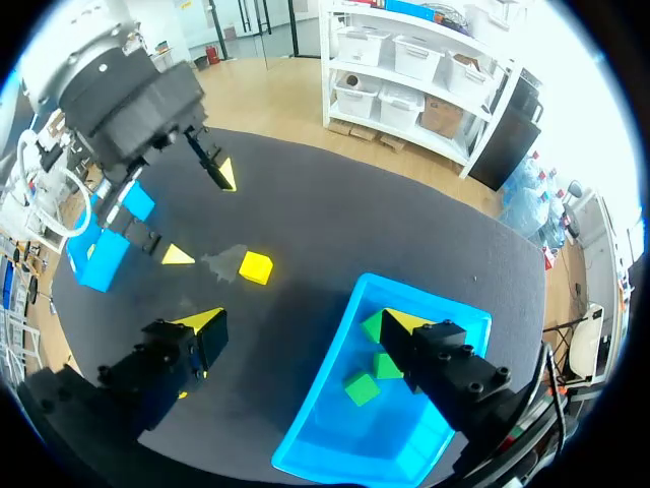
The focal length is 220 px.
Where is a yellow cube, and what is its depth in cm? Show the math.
Pixel: (256, 266)
Edges: (251, 280), (260, 255)
Size in the image = sqrt((260 - 251)**2 + (280 - 255)**2) = 27 px
True size ~ 3.2 cm
Depth = focal length * true size / size in the image = 220 * 3.2 / 27 = 26.1 cm
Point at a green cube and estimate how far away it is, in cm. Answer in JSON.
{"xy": [362, 388], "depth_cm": 17.8}
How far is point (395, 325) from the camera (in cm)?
9.2
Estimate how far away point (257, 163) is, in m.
0.369
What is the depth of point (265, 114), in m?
1.616
